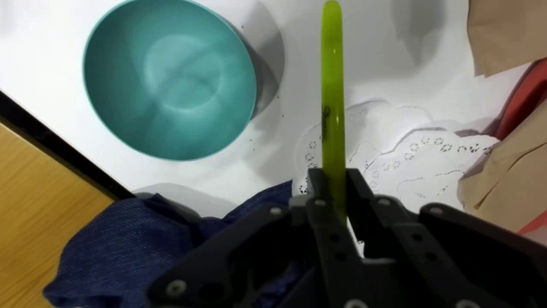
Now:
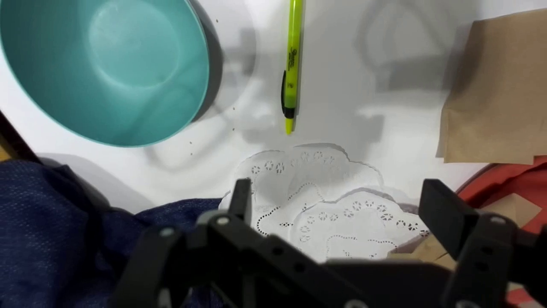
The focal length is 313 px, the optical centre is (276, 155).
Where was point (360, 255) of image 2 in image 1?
[432, 192]
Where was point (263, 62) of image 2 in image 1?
[293, 51]
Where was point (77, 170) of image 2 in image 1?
[166, 194]
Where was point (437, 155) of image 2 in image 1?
[476, 74]
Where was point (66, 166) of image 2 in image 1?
[157, 194]
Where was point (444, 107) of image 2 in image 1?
[468, 27]
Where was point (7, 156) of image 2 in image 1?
[111, 200]
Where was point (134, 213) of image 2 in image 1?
[221, 217]
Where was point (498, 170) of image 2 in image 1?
[543, 65]
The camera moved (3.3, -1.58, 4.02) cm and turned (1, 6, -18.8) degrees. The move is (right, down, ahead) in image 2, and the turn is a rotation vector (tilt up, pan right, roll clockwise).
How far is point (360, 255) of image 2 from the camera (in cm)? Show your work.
Same point in image 1: (432, 192)
Lens distortion: small
With the camera's turn undone = (432, 192) rotated by (-1, -6, 18.8) degrees = (374, 237)
Disparity in y = 237 - 255 = -18 px
Pixels from centre = 237 - 155 = 82 px
Depth = (focal length * move down - pixels from centre * move ahead) / disparity = (313 * (-1.58) - 82 * 4.02) / (-18) = (-494.54 - 329.64) / (-18) = -824.18 / (-18) = 45.8 cm
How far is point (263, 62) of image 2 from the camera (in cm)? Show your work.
Same point in image 1: (293, 51)
Lens distortion: small
With the camera's turn undone = (293, 51) rotated by (-1, -6, 18.8) degrees = (292, 63)
Disparity in x = 292 - 263 = 29 px
Pixels from centre = 292 - 276 = 16 px
Depth = (focal length * move right - pixels from centre * move ahead) / disparity = (313 * 3.3 - 16 * 4.02) / 29 = (1032.9 - 64.32) / 29 = 968.58 / 29 = 33.4 cm
